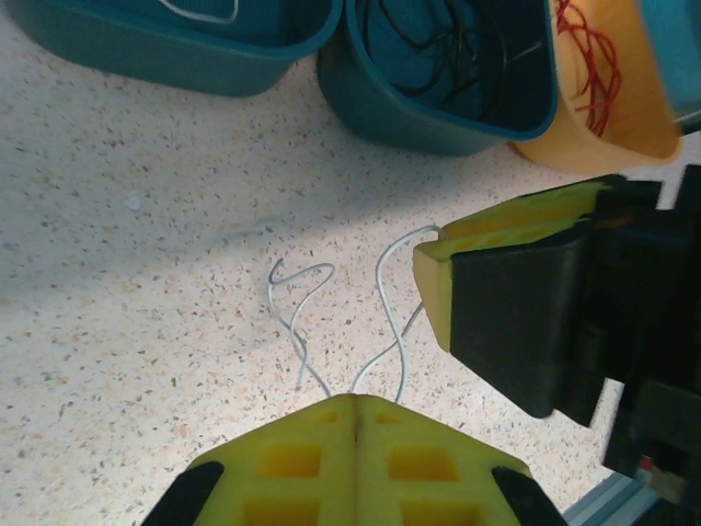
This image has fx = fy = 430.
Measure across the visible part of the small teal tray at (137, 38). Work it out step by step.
Actual span ≈ 12.7 cm
Edges: (47, 48), (318, 48)
Span in the image = 318 − 47 = 271 px
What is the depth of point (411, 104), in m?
0.23
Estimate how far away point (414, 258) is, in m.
0.16
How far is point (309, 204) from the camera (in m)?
0.27
